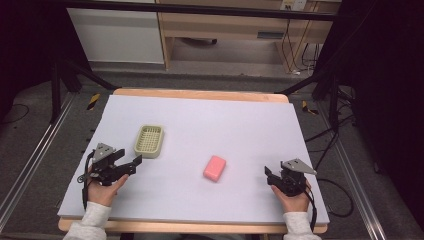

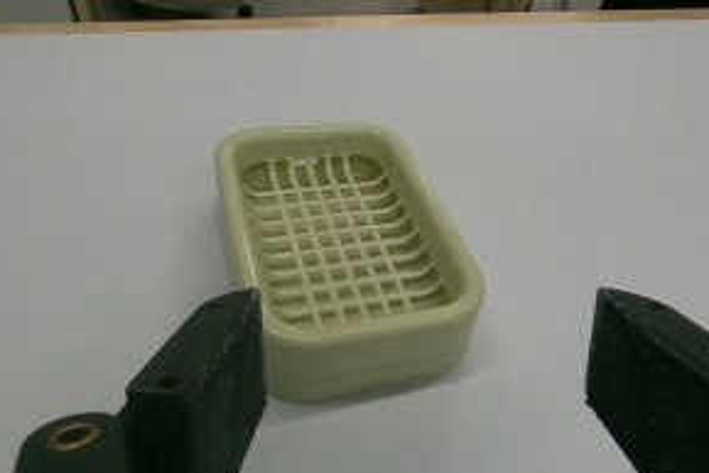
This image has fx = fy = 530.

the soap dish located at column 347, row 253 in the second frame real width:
8.5 cm.
